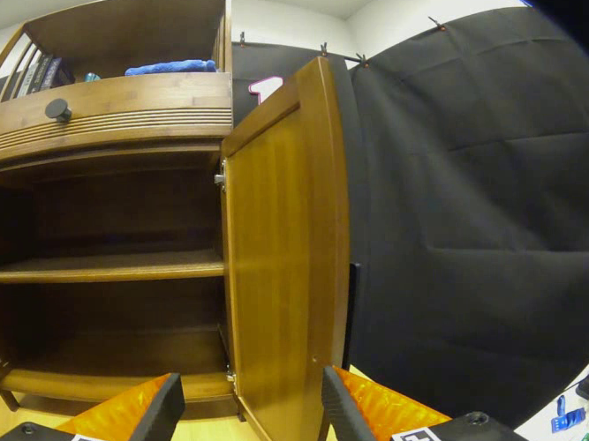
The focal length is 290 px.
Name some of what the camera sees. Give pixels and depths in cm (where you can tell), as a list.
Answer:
- black knob (58, 108): 28.9 cm
- bare shelf (102, 266)
- blue cloth (173, 67): 43.8 cm

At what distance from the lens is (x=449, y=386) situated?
797mm

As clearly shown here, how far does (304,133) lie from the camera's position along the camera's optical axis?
216 mm

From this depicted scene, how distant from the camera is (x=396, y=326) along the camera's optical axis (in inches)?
41.76

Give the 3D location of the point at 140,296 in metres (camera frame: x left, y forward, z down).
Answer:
(0.448, 0.709, 0.249)

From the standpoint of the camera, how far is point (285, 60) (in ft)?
3.799

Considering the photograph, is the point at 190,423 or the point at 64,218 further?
the point at 64,218

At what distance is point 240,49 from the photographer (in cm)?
108.6

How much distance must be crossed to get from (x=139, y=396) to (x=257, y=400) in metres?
0.353

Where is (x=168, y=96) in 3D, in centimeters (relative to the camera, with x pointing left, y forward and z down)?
(20.2, 40.7, -25.1)

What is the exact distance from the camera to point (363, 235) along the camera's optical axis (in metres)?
1.217

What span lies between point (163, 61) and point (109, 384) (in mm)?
1075

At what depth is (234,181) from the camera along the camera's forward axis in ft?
1.346

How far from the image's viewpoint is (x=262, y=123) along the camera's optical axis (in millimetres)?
285

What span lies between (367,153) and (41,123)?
1.223m

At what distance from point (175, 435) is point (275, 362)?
0.396m

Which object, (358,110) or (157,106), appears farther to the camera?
(358,110)

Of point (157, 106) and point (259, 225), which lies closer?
point (259, 225)
